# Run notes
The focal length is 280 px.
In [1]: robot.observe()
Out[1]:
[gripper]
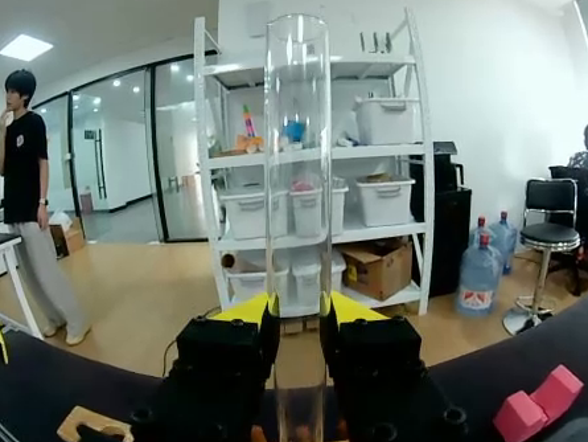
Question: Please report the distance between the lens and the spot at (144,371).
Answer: 3.9 ft, roughly.

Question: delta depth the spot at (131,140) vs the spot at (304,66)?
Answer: 10.6 ft behind.

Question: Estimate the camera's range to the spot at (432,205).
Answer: Estimated at 4.4 ft.

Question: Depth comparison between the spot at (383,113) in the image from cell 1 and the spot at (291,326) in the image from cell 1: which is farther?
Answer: The spot at (383,113) in the image from cell 1 is further away.

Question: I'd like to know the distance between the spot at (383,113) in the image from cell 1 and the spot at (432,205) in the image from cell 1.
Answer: Around 1.8 ft.

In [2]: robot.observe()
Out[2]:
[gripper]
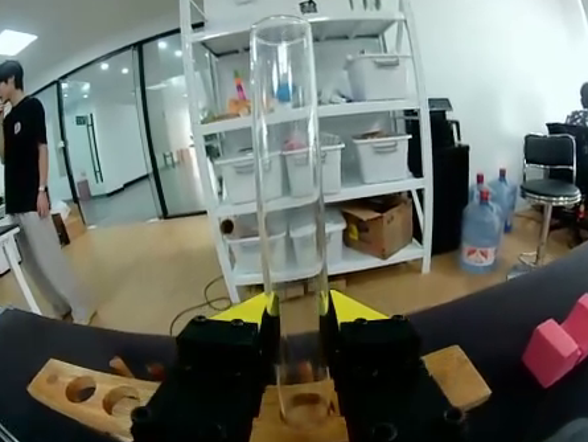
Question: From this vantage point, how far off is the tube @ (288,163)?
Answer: Somewhere near 0.3 ft.

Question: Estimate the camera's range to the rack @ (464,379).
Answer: It's about 0.3 ft away.

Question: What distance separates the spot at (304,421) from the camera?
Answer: It's about 0.3 ft away.

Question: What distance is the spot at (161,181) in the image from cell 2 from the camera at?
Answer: Depth: 10.6 ft.

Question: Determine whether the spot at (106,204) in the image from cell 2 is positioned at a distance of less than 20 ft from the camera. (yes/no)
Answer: yes

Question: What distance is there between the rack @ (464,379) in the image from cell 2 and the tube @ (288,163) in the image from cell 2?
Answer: Approximately 0.4 ft.

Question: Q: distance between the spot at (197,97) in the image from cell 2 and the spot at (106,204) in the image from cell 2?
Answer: It comes to 11.6 ft.

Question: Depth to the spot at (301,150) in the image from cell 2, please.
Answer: It's roughly 0.3 ft from the lens.

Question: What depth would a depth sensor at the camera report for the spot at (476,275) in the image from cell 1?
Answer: Somewhere near 4.3 ft.

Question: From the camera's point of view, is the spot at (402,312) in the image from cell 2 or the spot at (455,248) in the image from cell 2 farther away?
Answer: The spot at (455,248) in the image from cell 2 is deeper.

